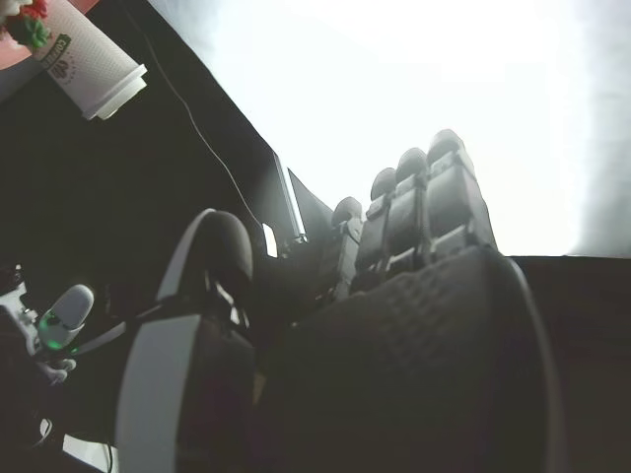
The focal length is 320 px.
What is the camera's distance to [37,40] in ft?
0.683

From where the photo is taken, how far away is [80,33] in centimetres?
33.3
